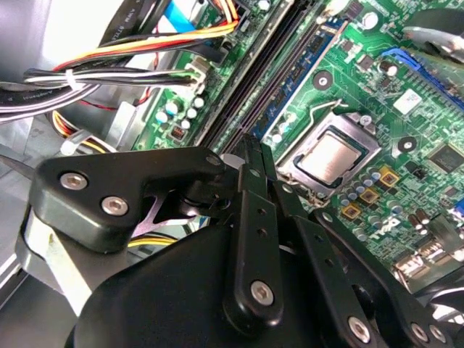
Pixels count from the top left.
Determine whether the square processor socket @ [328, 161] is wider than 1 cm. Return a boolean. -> true
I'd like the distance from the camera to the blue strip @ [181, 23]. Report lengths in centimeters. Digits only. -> 12.9
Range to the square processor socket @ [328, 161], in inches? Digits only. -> 7.8
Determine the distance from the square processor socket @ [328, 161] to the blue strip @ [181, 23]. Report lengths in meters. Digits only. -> 0.127
